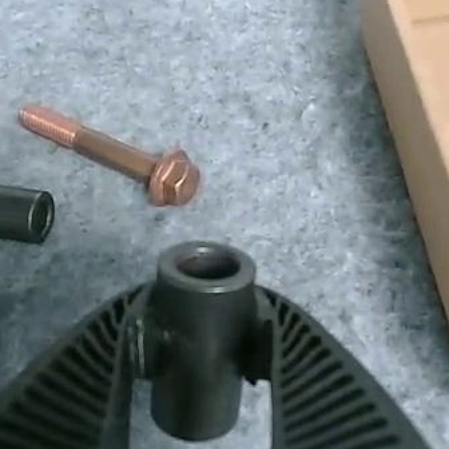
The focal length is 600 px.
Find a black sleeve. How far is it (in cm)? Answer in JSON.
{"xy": [199, 361], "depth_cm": 11.7}
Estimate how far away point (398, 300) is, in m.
0.186
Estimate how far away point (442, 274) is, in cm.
17.7
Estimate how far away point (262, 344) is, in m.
0.117
